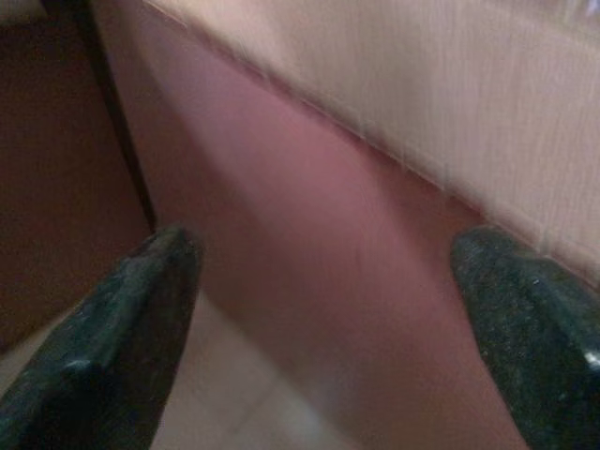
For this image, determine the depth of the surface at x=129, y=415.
around 2.5 inches

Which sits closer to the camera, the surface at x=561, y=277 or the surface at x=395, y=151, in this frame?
the surface at x=561, y=277

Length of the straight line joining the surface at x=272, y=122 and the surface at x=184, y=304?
around 9.4 inches

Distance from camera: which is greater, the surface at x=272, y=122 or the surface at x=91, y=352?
the surface at x=272, y=122

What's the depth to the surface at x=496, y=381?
around 3.1 inches

